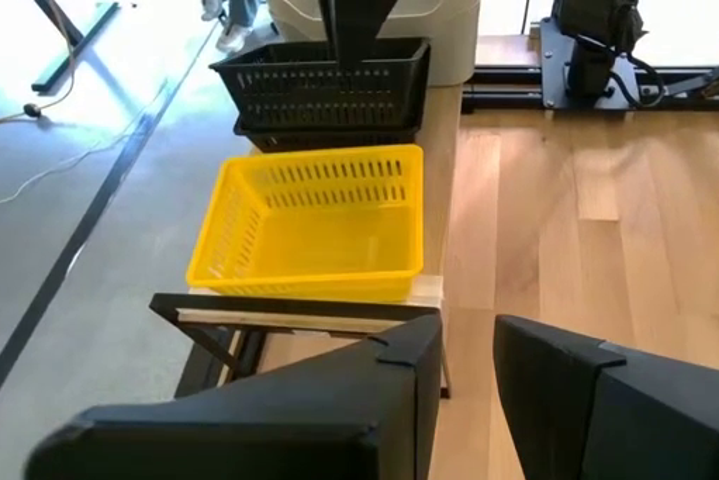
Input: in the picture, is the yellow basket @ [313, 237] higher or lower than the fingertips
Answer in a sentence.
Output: The yellow basket @ [313, 237] is higher in the picture.
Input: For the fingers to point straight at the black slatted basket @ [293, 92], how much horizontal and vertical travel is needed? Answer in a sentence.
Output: The horizontal and vertical correction to target the black slatted basket @ [293, 92] is 0.124 m left and 0.055 m up.
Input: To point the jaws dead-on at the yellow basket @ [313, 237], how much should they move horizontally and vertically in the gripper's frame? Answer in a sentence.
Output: Aligning the claw with the yellow basket @ [313, 237] in the gripper's frame takes 0.107 m left and 0.059 m down.
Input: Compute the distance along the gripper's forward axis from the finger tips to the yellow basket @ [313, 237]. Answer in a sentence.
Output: The axial distance from the jaws to the yellow basket @ [313, 237] is 0.265 m.
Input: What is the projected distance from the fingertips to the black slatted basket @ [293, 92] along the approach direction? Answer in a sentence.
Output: Projected onto the approach axis, the distance from the fingertips to the black slatted basket @ [293, 92] comes to 0.306 m.
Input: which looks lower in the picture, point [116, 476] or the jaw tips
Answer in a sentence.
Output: Point [116, 476] is lower in the picture.
